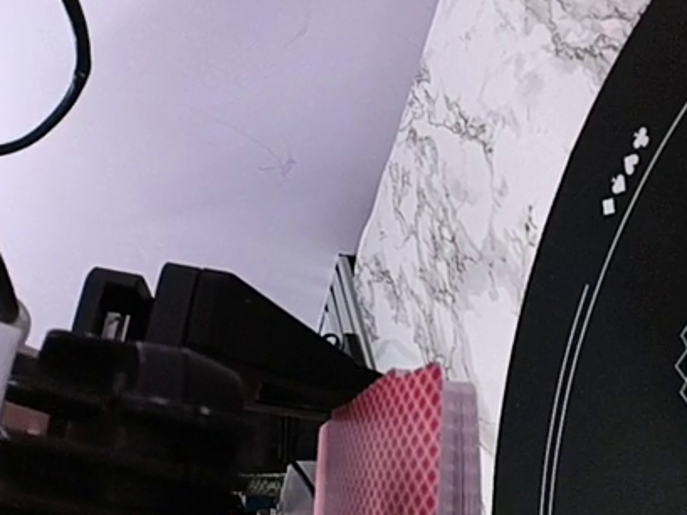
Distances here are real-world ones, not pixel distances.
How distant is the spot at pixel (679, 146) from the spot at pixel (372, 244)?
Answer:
Approx. 0.385 m
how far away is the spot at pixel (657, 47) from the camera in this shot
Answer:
Approx. 0.200 m
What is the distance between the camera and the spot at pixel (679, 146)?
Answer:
Approx. 0.186 m
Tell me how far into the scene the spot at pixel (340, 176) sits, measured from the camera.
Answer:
Approx. 0.614 m
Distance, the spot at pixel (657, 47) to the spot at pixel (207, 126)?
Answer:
Approx. 0.450 m
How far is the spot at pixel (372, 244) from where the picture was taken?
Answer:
Approx. 0.558 m
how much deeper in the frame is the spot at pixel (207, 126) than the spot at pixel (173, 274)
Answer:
Approx. 0.431 m
